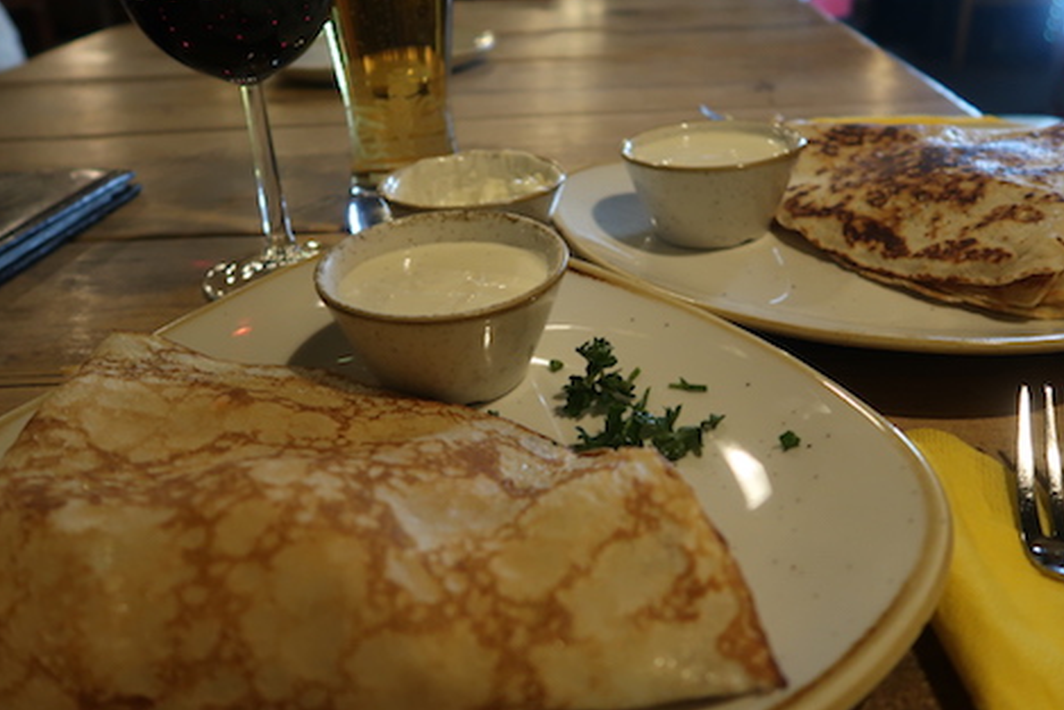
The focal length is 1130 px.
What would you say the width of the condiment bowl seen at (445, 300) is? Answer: 7.3 centimetres
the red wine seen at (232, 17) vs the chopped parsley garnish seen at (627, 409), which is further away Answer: The red wine
